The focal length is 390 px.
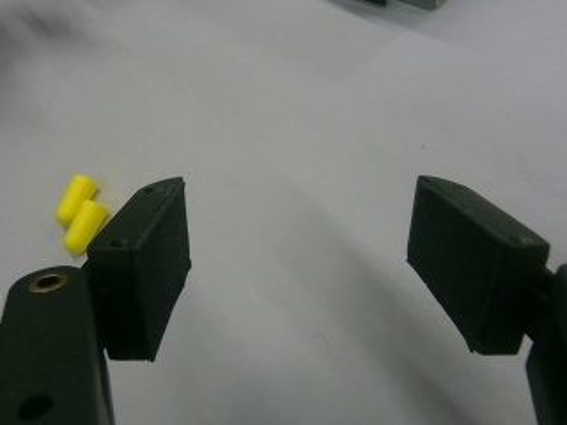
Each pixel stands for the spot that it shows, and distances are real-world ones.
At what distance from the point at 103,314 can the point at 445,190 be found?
0.08 meters

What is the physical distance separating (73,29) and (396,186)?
286 mm

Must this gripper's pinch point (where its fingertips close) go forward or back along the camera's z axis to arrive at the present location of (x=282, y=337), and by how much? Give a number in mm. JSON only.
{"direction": "forward", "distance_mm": 22}

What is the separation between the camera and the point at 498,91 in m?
0.17

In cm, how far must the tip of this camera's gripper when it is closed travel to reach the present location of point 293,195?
5.4

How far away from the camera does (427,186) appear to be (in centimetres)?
9.7

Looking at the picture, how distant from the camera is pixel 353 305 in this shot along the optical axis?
0.13 meters

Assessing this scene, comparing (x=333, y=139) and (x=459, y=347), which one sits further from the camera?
(x=333, y=139)

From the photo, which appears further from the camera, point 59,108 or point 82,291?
point 59,108

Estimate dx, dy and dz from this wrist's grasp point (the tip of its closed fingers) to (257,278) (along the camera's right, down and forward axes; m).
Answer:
(-0.015, 0.017, 0.036)

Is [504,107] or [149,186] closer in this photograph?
[149,186]

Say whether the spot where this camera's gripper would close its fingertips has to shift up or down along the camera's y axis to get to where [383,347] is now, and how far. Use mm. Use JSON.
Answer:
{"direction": "down", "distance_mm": 35}

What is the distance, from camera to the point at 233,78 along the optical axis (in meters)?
0.21

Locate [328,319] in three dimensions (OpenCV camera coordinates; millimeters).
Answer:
(16, 37, 134)

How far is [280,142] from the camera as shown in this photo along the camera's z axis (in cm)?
18.2

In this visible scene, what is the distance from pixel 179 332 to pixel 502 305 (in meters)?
0.11

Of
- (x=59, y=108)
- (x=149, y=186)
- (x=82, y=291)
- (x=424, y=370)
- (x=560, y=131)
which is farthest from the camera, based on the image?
(x=59, y=108)

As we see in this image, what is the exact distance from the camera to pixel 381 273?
13.8 cm

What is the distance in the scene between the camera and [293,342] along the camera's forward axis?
133mm

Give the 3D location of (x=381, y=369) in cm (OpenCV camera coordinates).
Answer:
(3.1, 5.0, 12.2)

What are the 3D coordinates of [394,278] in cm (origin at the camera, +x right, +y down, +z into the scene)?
(3.9, 2.3, 13.6)

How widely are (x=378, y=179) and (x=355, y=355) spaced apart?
0.229ft

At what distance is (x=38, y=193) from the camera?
20.7 cm

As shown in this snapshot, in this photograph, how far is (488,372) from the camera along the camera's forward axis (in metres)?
0.12

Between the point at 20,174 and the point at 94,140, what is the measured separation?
50 millimetres

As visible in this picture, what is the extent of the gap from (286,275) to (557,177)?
0.343 feet

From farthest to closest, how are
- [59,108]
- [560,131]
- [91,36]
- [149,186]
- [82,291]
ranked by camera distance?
[91,36]
[59,108]
[560,131]
[149,186]
[82,291]
